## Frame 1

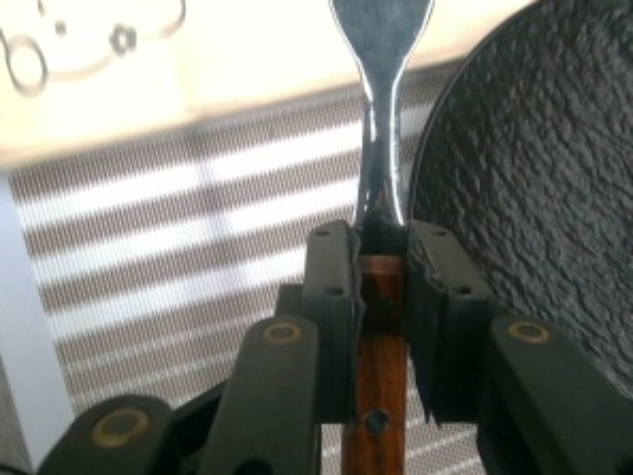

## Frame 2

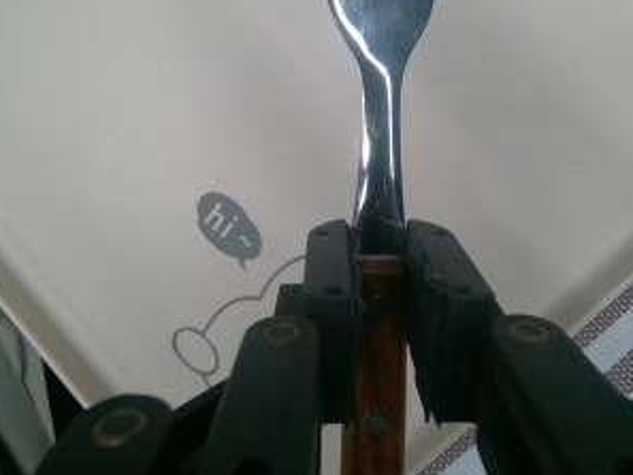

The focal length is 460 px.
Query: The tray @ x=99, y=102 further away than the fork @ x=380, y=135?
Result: yes
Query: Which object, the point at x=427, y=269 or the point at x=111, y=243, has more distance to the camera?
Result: the point at x=111, y=243
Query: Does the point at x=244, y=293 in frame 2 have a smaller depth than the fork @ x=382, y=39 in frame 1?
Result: no
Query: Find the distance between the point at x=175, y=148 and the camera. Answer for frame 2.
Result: 7.5in
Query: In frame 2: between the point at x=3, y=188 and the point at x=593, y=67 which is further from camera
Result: the point at x=3, y=188
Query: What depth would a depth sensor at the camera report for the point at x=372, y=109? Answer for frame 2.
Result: 3.8in
